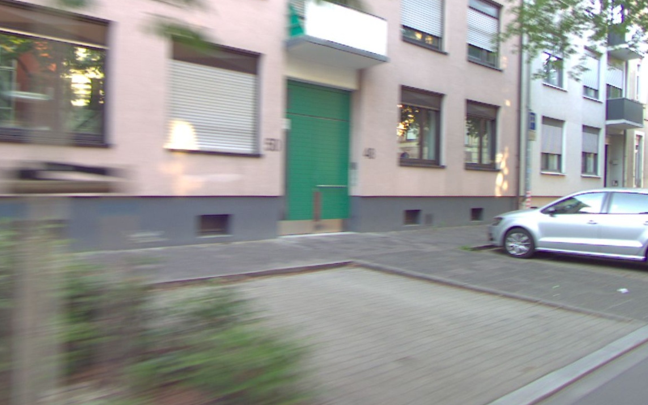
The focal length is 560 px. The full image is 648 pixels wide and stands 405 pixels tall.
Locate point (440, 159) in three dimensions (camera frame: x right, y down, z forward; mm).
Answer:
(3121, -1123, 15832)

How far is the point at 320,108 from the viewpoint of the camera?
12.5 m

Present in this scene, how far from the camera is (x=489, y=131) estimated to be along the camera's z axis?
1868cm

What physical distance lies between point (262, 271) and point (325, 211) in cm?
486

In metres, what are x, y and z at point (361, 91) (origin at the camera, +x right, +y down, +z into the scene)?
(0.86, -2.48, 13.20)

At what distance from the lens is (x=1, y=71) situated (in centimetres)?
1231

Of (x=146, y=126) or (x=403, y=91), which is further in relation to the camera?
(x=403, y=91)

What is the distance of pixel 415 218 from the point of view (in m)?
15.2

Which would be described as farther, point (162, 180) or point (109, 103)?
point (162, 180)

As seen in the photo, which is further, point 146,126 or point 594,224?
point 594,224

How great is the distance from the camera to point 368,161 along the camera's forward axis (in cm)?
1331

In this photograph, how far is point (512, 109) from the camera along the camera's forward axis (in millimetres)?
18457

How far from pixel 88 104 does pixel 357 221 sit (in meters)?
6.73

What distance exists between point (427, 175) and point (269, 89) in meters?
5.74

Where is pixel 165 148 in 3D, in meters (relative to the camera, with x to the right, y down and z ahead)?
(-2.70, -0.88, 9.32)

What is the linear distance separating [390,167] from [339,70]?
267 centimetres

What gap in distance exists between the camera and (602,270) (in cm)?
990

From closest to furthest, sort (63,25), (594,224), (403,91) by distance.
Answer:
(63,25) → (594,224) → (403,91)

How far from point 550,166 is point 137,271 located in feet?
57.5

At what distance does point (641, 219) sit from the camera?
10.6 m

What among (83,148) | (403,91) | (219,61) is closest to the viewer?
(83,148)

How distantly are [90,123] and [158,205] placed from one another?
1.78m

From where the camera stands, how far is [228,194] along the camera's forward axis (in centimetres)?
1035
